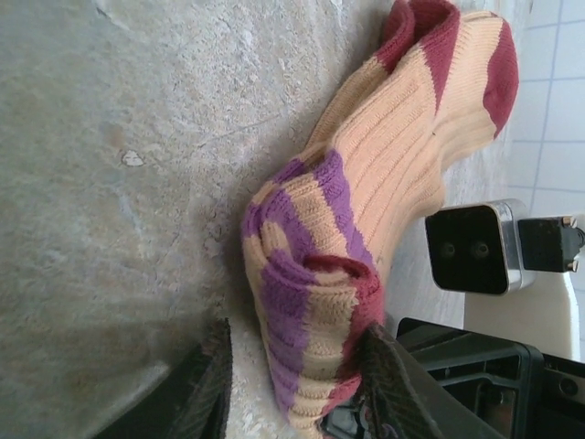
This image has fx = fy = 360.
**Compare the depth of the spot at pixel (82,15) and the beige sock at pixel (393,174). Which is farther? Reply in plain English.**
Looks like the beige sock at pixel (393,174).

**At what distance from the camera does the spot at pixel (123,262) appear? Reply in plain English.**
Roughly 7.3 cm.

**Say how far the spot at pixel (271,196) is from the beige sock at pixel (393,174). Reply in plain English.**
approx 6.0 cm

